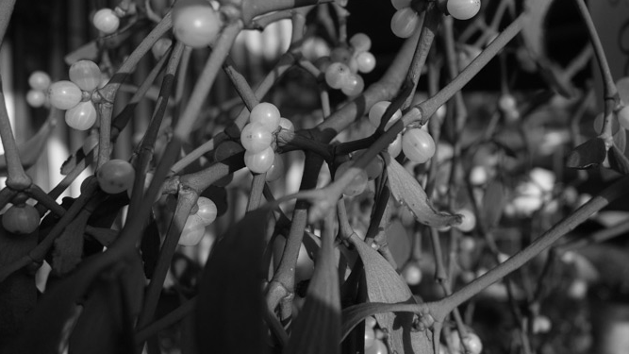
Of the pair the berry cluster located at [417, 12] and the narrow green leaf located at [537, 25], the one farther out is the berry cluster.
